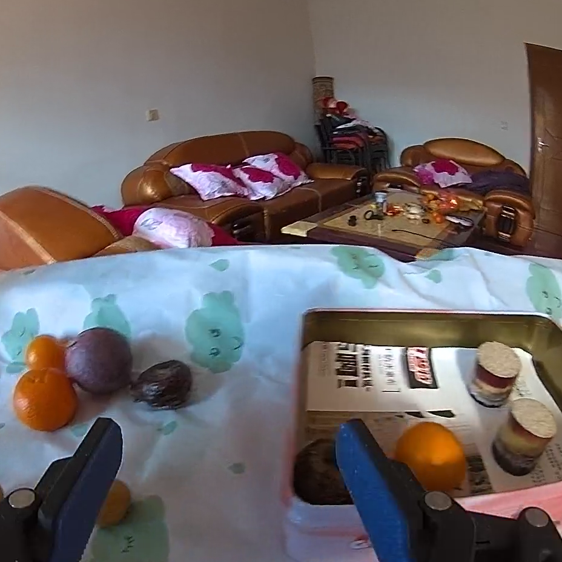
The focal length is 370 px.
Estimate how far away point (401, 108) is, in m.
3.321
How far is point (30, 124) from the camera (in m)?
1.844
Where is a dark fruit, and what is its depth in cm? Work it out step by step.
Pixel: (163, 386)
Edge pixels: (161, 363), (161, 409)
Span in the image = 409 - 363 = 46 px
Real span ≈ 3.1 cm
Depth = focal length × real span / span in the image = 370 × 3.1 / 46 = 24.9 cm
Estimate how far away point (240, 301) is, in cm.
27.7
